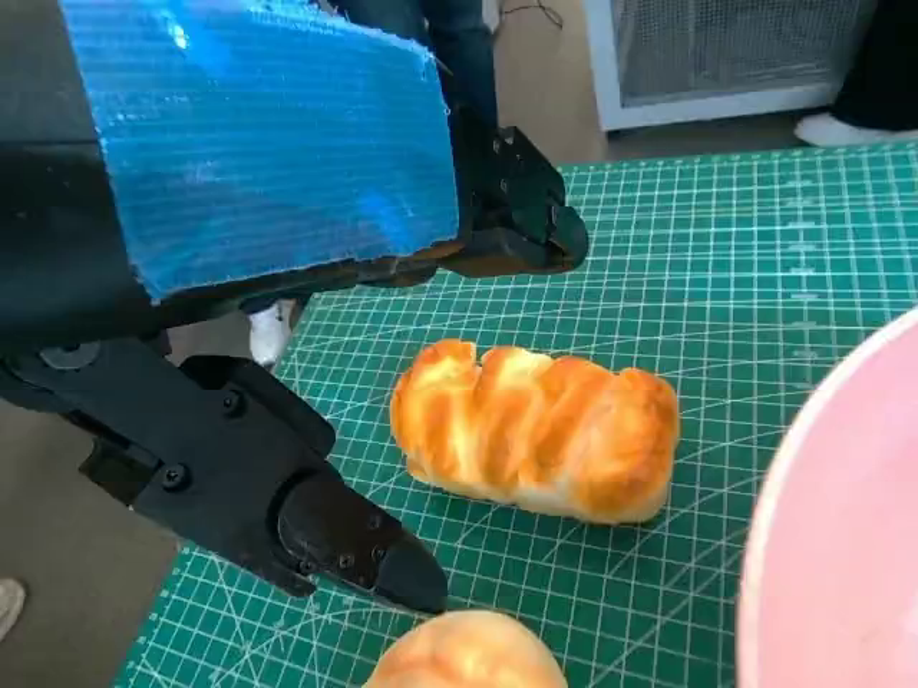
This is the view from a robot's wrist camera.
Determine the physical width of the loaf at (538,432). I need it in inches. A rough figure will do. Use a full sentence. In reality, the loaf at (538,432) is 2 in wide.
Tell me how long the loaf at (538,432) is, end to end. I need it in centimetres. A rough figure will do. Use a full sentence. The overall length of the loaf at (538,432) works out to 11 cm.
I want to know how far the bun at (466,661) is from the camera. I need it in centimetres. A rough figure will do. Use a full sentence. Seen from the camera, the bun at (466,661) lies at a depth of 16 cm.
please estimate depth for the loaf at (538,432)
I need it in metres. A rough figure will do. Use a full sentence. From where the picture was taken, the loaf at (538,432) is about 0.20 m away.
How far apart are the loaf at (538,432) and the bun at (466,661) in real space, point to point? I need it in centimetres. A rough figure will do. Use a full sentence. distance from the loaf at (538,432) to the bun at (466,661) is roughly 8 cm
